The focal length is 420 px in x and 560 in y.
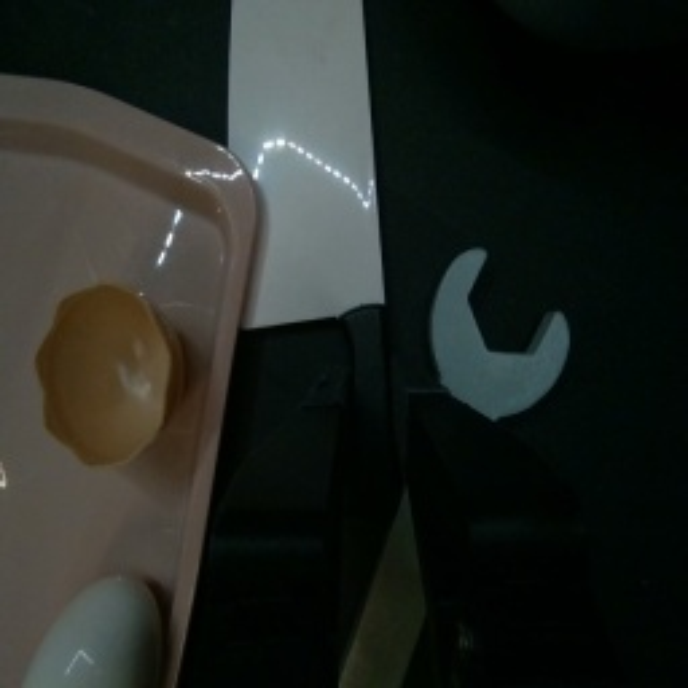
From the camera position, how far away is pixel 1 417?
0.159m

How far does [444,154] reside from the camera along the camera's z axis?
0.503ft

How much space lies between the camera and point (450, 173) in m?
0.153
